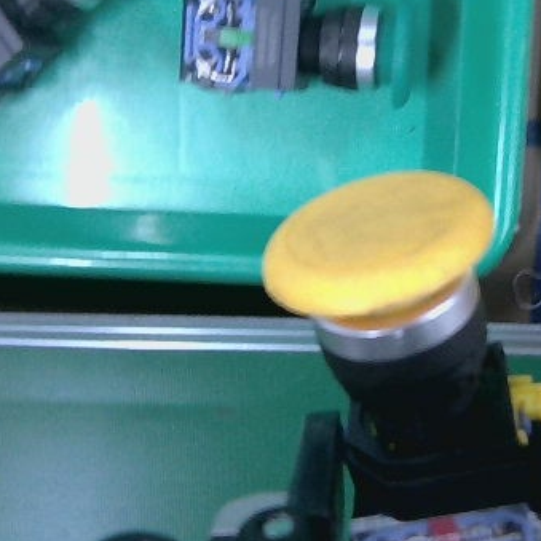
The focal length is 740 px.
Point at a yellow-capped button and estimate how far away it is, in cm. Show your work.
Location: (385, 241)
Opposite edges: (264, 274), (491, 217)
Size in the image = sqrt((491 - 264)^2 + (274 - 217)^2) = 234 px
Physical size: about 4.1 cm
Distance from the camera = focal length * physical size / size in the image = 740 * 4.1 / 234 = 13.0 cm
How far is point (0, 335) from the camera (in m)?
0.231
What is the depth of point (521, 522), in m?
0.110
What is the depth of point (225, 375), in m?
0.226
